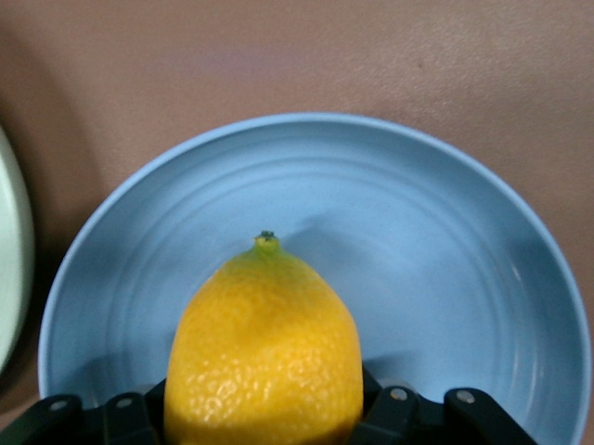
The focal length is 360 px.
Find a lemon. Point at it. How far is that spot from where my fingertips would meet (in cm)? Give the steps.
Where the fingertips would meet: at (275, 354), depth ≈ 16.4 cm
Lemon: at (264, 371), depth ≈ 8.9 cm
Forward = object depth - fingertip depth = 8.9 - 16.4 = -7.5 cm
Right of the fingertips ≈ 0.2 cm
Down from the fingertips ≈ -2.3 cm
Distance = √(forward² + right² + down²) = √((-7.5)² + 0.2² + (-2.3)²) = 7.8 cm
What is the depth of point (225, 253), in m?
0.136
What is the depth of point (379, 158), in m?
0.123
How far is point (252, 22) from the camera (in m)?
0.133
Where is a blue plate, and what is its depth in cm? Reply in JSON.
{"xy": [455, 282], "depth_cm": 13.4}
